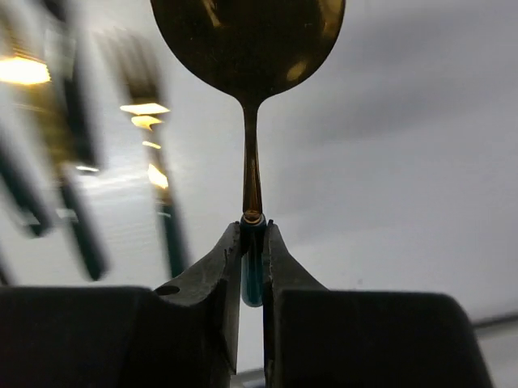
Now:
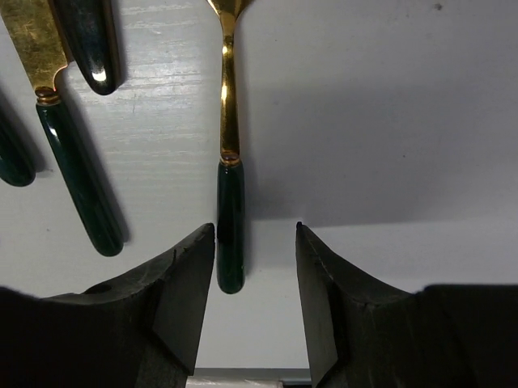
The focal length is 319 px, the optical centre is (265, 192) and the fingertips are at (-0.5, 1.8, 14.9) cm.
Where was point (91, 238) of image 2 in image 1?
[82, 270]
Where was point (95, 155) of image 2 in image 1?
[88, 216]
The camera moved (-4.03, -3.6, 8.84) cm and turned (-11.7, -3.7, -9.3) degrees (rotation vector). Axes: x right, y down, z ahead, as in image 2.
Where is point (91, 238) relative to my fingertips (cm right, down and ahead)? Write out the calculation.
Same point in image 1: (82, 270)
Lens distortion: small
Corrected for the turn = (82, 270) rotated by (11.7, 3.7, 9.3) degrees = (107, 175)
Parallax in y = 175 - 238 = -63 px
Pixels from centre = 175 - 192 = -17 px
Depth = (focal length × move down - pixels from centre × move ahead) / parallax = (319 × (-3.6) - (-17) × 8.84) / (-63) = (-1148.4 - (-150.28)) / (-63) = -998.12 / (-63) = 15.8 cm
Right of the camera ≈ -8.7 cm
Down from the camera ≈ 2.4 cm
From the fingertips = (right, down, depth) - fingertips = (-8.7, 2.4, 15.8) - (-0.5, 1.8, 14.9) = (-8.2, 0.6, 0.9) cm
Between the fingers? no
